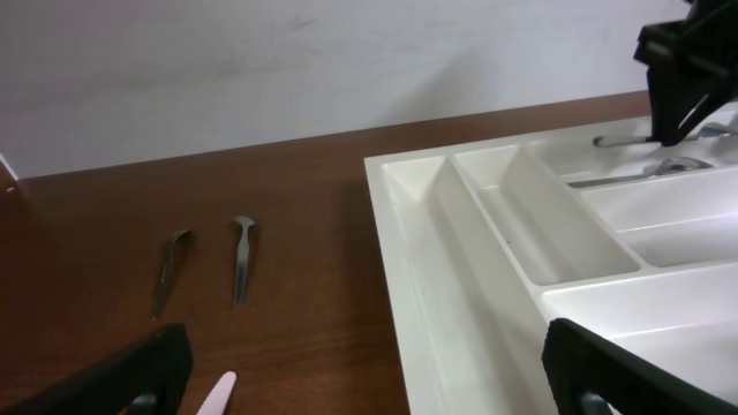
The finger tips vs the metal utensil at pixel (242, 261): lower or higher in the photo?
In the photo, the finger tips appear lower than the metal utensil at pixel (242, 261).
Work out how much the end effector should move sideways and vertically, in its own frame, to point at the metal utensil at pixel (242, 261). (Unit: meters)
It's 0.127 meters left and 0.138 meters down in the gripper's frame.
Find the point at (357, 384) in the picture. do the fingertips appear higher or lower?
The fingertips are higher in the picture.
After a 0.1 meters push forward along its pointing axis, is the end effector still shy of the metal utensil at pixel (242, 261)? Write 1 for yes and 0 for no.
1
